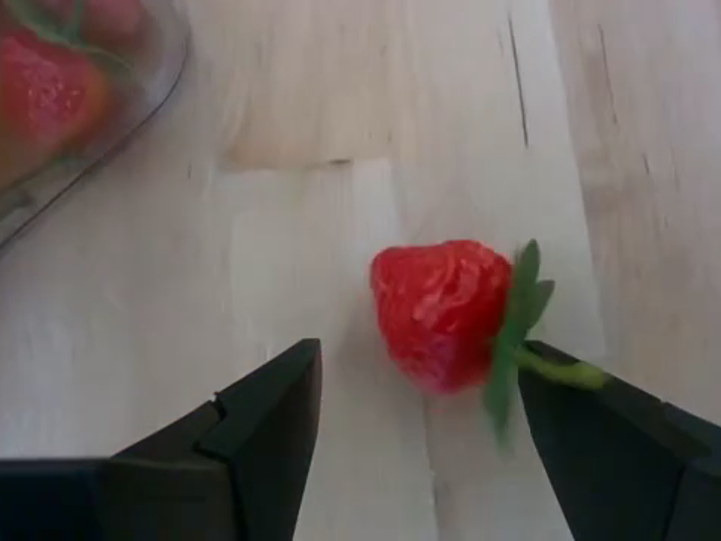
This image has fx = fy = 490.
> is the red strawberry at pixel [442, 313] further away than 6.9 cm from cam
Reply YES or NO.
YES
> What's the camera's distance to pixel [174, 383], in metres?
0.115
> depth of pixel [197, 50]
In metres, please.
0.125
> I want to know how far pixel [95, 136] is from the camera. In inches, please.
4.6
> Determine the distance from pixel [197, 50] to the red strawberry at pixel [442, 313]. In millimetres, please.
91
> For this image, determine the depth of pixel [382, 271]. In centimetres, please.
10.6
